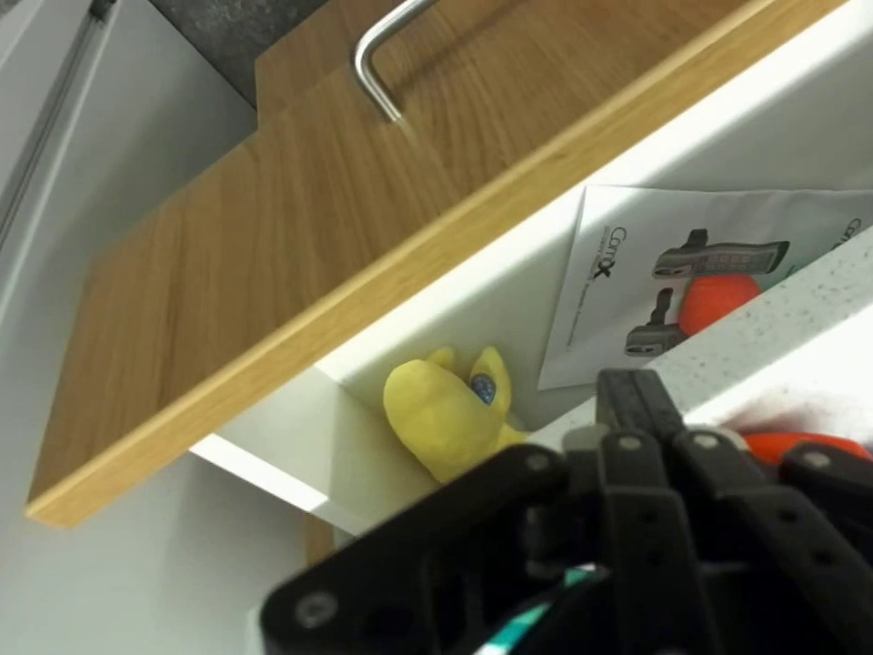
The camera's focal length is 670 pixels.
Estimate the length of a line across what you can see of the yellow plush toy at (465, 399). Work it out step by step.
True size ≈ 7.5 cm
Edge pixels: (399, 437), (508, 376)
Size in pixels = √((508 − 399)² + (437 − 376)²) = 125 px
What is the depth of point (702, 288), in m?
0.399
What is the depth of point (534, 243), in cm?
37.6
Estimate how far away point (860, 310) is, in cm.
22.2
